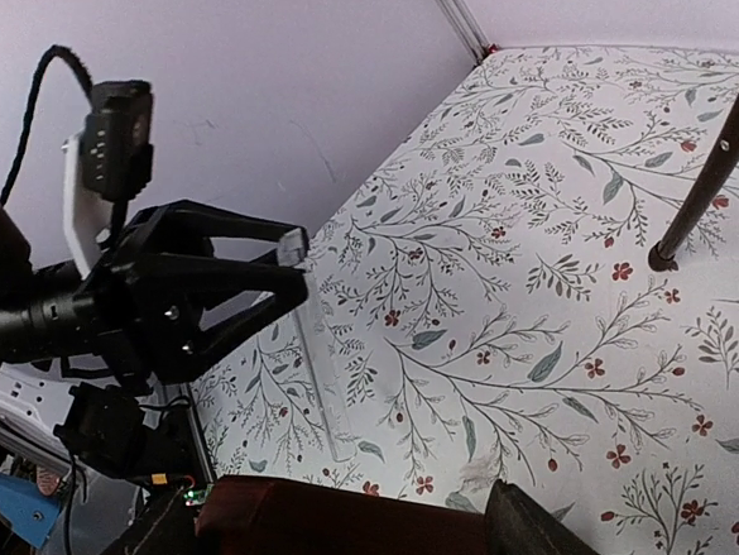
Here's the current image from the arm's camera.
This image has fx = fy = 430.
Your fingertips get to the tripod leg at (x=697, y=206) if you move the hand 17.9 centimeters right, 5.8 centimeters up and 10.0 centimeters forward.
